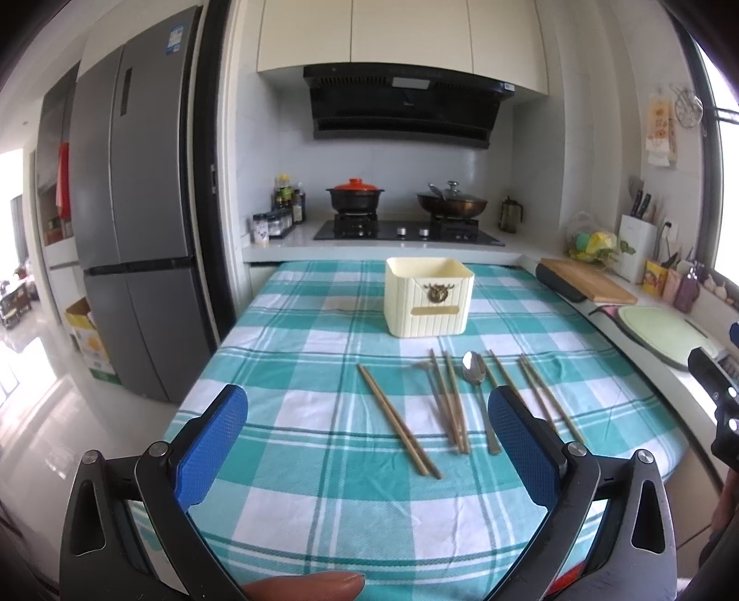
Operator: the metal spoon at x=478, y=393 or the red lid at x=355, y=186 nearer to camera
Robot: The metal spoon.
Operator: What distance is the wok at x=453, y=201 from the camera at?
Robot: ~103.8 centimetres.
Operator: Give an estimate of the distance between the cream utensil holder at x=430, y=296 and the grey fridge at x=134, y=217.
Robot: ~111.6 centimetres.
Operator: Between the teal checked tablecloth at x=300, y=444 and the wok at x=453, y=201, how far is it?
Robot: ~101.7 centimetres.
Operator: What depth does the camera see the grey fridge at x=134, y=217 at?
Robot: ~80.3 centimetres.
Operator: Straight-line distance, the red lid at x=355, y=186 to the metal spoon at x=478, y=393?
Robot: ~97.3 centimetres.
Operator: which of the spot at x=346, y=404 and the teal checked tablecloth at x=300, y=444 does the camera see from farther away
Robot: The spot at x=346, y=404.
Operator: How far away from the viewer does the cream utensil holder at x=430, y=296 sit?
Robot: ~51.4 centimetres.
